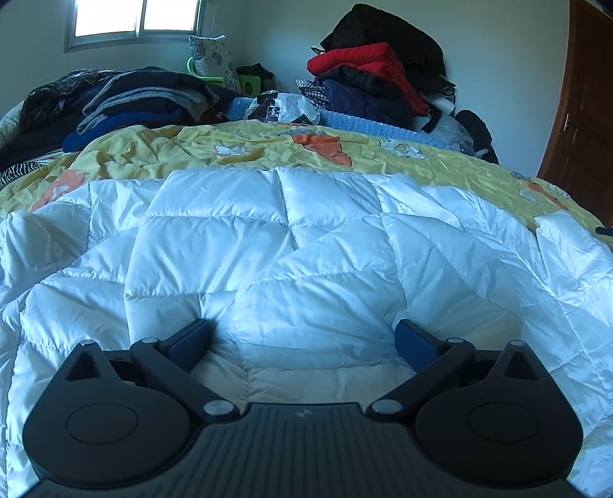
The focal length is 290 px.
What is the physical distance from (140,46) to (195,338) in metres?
2.104

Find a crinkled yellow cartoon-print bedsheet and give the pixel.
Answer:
[199, 148]

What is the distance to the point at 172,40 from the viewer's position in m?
1.455

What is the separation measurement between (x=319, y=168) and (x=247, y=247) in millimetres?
219

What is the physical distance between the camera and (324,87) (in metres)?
1.291

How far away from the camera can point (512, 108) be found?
1.366 metres

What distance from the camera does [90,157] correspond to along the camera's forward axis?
0.265 metres

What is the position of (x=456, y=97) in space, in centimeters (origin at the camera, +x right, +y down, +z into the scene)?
(104.7, -108.0, 153.7)

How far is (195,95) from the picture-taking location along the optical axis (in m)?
0.432

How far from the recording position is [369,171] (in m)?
0.353

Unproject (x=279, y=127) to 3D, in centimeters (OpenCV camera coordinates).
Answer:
(-4.6, -24.3, 50.8)

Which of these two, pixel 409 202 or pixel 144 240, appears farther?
pixel 409 202

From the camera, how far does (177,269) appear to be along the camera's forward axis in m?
0.145

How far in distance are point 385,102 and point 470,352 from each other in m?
1.414

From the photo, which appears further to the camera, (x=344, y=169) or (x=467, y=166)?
(x=467, y=166)

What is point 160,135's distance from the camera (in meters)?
0.368

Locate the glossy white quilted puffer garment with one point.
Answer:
(307, 245)

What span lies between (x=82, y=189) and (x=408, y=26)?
180.5 cm

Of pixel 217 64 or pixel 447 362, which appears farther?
pixel 217 64
